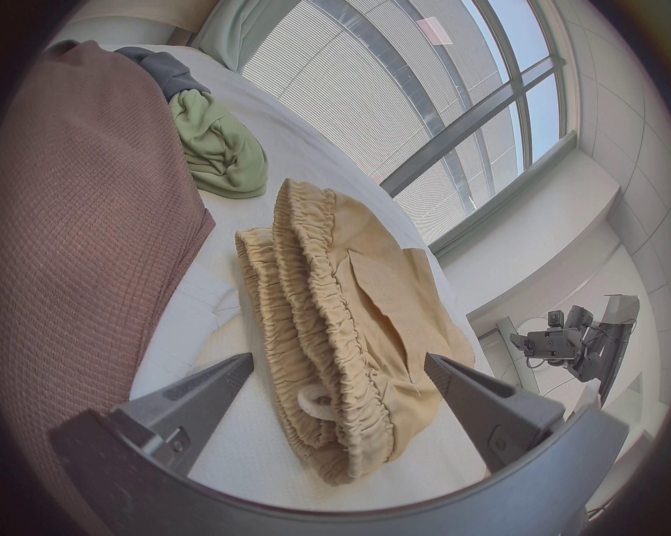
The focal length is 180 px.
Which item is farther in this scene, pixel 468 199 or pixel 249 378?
pixel 468 199

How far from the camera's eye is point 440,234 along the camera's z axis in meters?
1.897

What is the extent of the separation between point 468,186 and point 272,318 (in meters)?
2.088

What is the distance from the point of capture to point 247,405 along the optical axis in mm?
68

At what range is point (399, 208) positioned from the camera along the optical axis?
1252mm

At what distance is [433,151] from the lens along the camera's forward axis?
1125mm

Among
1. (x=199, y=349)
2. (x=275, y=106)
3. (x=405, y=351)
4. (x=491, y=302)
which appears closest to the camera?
(x=199, y=349)

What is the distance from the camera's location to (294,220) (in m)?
0.089

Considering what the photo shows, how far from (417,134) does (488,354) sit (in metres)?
2.660

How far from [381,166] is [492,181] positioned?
4.313 feet

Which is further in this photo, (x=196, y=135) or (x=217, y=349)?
(x=196, y=135)

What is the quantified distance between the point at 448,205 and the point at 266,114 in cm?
185.2

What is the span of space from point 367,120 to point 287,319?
1352 mm

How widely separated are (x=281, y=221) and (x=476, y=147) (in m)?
1.907

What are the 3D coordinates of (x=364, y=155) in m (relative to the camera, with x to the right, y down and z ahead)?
(0.212, -0.826, 1.183)

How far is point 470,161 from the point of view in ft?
4.028

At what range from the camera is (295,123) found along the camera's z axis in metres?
0.482

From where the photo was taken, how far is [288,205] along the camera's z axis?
3.65 inches

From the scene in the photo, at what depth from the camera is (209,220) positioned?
0.330ft

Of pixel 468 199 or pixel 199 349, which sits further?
pixel 468 199

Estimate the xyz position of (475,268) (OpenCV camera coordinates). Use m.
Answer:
(1.520, 0.001, 1.666)

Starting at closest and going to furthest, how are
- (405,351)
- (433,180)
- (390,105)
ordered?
(405,351) < (390,105) < (433,180)

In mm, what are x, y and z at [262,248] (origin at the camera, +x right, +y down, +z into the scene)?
(-41, -11, 97)
